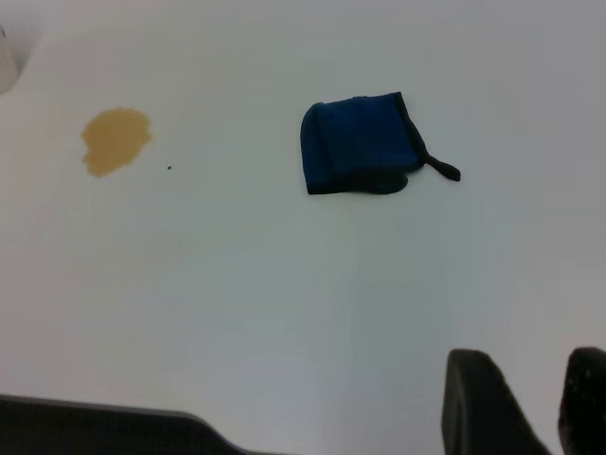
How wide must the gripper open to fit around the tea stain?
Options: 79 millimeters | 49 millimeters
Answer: 79 millimeters
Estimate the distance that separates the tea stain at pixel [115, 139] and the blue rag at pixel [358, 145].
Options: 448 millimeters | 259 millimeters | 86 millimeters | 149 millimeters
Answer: 259 millimeters
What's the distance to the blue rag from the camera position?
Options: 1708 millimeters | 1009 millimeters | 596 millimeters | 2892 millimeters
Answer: 596 millimeters
